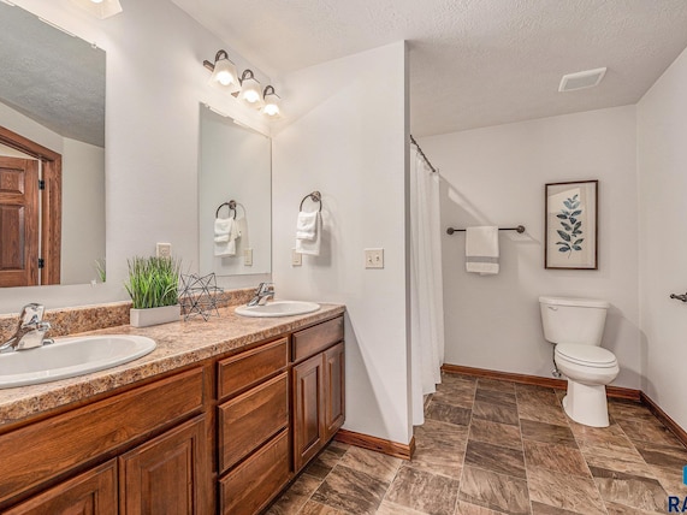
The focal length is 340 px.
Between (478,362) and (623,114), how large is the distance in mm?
2354

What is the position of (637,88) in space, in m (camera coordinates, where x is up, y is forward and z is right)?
(1.20, 2.47, 2.08)

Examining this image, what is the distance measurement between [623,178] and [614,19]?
1408 millimetres

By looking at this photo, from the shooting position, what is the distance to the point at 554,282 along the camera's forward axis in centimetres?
294

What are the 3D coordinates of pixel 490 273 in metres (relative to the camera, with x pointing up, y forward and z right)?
(-0.14, 3.07, 1.30)

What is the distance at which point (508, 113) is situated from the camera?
2.90 meters

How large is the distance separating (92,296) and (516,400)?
2.87 m

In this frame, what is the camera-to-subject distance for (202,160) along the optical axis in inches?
73.4

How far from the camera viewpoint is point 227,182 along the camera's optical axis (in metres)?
2.03

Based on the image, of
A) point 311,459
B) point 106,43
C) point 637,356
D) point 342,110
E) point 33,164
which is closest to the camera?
point 33,164

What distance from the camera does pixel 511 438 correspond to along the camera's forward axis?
6.99 feet

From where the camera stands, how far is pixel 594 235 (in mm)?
2810

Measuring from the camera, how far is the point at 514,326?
3077 mm

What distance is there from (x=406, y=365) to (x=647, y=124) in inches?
99.2

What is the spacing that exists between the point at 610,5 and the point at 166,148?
7.40 feet

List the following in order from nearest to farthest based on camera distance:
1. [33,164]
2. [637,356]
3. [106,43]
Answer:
1. [33,164]
2. [106,43]
3. [637,356]

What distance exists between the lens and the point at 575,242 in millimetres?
2868

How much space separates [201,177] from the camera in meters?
1.85

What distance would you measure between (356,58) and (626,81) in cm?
187

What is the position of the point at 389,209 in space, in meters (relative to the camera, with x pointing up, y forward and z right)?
(0.27, 1.97, 0.26)

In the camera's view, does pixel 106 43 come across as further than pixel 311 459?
No

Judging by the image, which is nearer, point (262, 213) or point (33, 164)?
point (33, 164)

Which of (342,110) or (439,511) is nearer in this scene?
(439,511)
